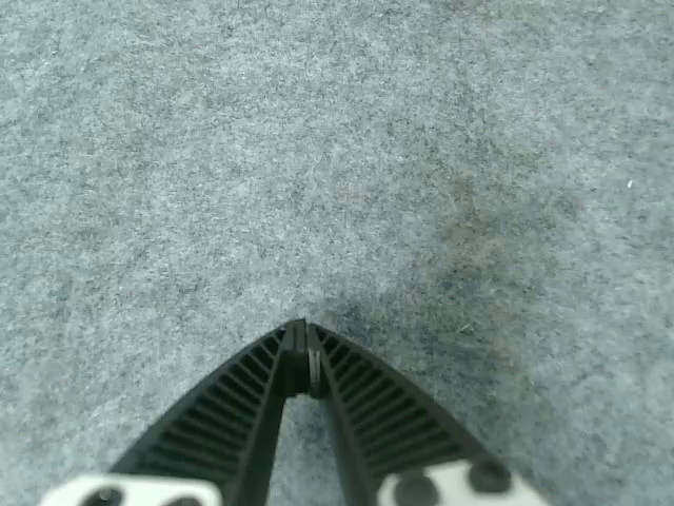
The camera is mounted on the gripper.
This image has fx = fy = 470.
Operator: How far are the surface at (421, 51) and the surface at (650, 110) from each other in inches? Roughly is fine. Number only.
Robot: 4
Operator: The surface at (415, 267) and the surface at (388, 411): distance in inches? Roughly is fine. Number only.
Robot: 3
Operator: How far off is the surface at (283, 374) from the surface at (298, 230) in inches? Roughly is fine. Number only.
Robot: 3
Operator: Depth comparison between the surface at (650, 110) and the surface at (283, 374): which is farther?
Robot: surface at (650, 110)
Operator: Let me know the depth of the surface at (415, 267). I need it in inches. Roughly is fine. Number only.
Robot: 7
Operator: The surface at (235, 335) is how far from the camera in inches? Roughly is fine. Number only.
Robot: 6
Operator: i need the depth for the surface at (388, 411)
I need it in inches. Roughly is fine. Number only.
Robot: 4
